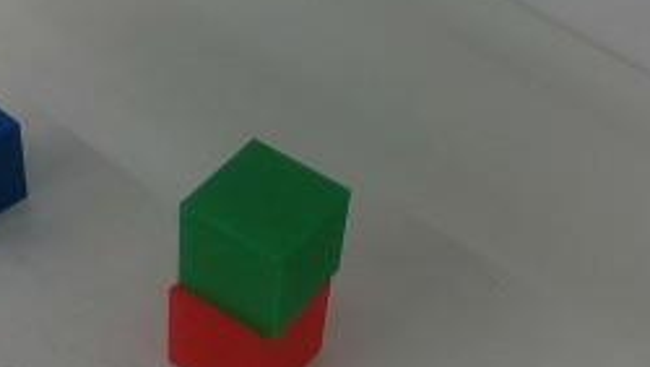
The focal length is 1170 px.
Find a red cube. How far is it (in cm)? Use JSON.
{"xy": [243, 363], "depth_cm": 48.5}
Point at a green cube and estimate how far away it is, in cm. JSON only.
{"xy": [266, 214], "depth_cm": 45.0}
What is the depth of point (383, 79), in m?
0.69
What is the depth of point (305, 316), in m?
0.49
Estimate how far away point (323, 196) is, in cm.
45.9
